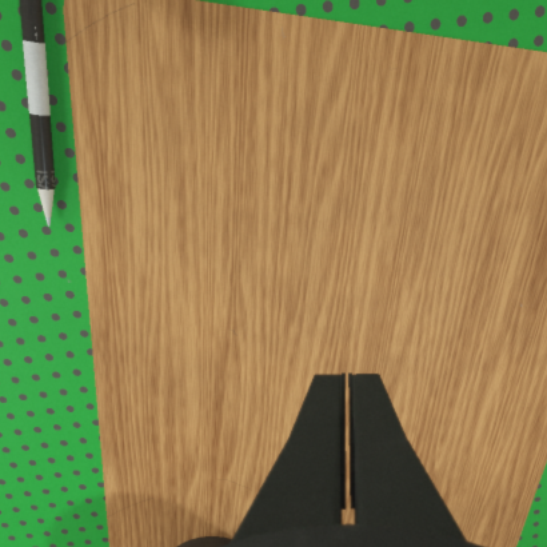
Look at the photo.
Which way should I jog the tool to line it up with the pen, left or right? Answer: left
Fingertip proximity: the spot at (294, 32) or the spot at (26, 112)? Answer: the spot at (294, 32)
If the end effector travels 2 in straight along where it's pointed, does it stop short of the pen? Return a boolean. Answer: true
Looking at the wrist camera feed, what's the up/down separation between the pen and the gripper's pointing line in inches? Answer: up: 1.9 in
